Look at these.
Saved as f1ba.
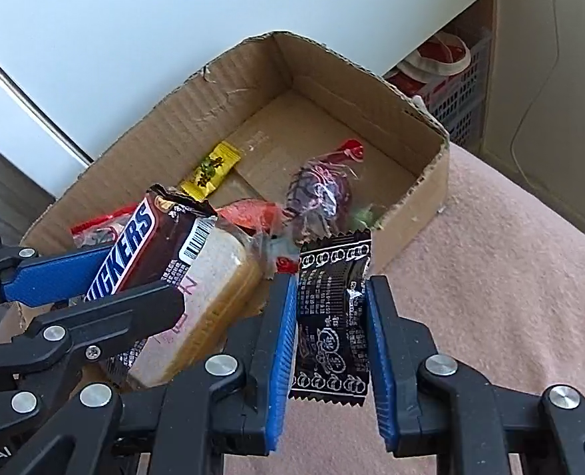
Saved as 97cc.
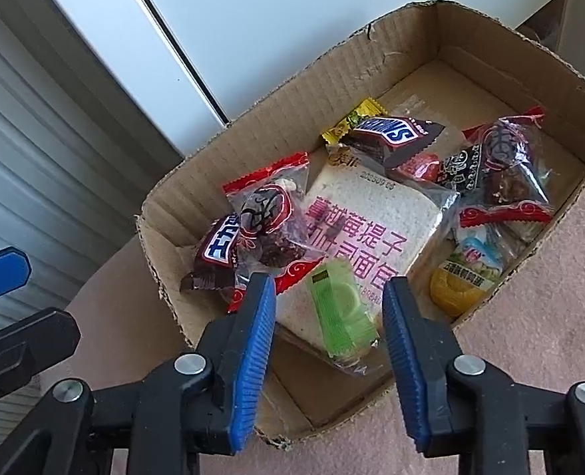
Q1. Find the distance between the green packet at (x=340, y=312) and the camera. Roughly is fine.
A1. Approximately 7 in.

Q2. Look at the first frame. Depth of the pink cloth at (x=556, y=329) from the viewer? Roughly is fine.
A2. Approximately 7 in.

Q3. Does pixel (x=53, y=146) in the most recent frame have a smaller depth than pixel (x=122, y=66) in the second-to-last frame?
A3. Nope.

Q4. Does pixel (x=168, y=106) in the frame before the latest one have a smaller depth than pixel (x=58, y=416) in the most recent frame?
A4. Nope.

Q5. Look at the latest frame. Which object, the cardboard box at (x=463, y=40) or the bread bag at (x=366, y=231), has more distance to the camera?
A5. The cardboard box.

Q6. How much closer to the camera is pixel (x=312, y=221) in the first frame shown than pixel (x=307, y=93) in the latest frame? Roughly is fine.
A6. 2 in.

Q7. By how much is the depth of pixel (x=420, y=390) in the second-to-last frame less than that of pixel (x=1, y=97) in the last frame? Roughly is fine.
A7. 8 in.

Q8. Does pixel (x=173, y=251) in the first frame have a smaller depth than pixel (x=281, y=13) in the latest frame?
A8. Yep.

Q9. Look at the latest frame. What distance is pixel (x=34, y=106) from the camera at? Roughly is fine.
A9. Approximately 12 in.

